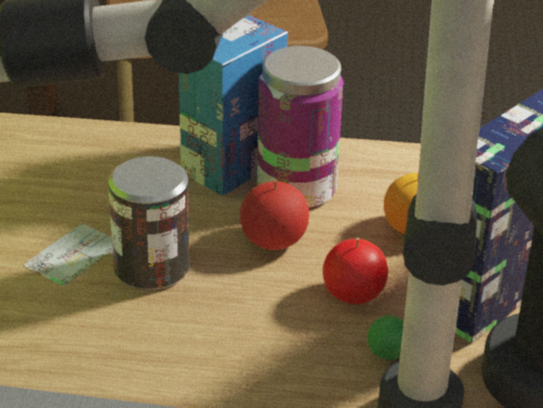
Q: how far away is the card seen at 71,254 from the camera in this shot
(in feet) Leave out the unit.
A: 4.3
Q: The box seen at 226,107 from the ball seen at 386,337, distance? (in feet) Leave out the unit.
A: 1.0
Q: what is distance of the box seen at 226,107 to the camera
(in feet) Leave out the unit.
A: 4.4
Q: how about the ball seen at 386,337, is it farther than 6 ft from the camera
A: no
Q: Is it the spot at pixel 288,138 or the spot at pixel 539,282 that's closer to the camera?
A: spot at pixel 539,282
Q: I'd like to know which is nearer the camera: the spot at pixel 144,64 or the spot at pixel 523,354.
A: spot at pixel 523,354
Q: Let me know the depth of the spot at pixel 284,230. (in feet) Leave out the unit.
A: 4.2
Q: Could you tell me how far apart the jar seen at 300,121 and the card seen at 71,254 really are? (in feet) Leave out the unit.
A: 0.9
